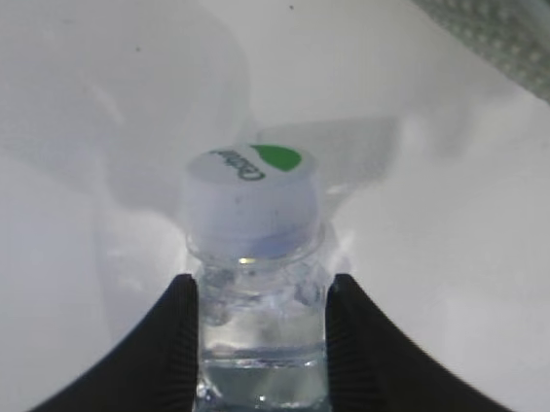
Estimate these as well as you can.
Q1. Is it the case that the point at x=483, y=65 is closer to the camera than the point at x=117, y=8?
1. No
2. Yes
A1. 1. No

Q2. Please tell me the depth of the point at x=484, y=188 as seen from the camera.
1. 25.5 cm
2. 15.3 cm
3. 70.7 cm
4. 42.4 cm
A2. 2. 15.3 cm

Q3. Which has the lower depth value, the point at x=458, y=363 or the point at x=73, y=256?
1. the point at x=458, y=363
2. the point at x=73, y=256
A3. 2. the point at x=73, y=256

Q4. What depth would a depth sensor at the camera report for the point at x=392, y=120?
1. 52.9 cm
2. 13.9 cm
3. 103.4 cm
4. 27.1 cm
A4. 2. 13.9 cm

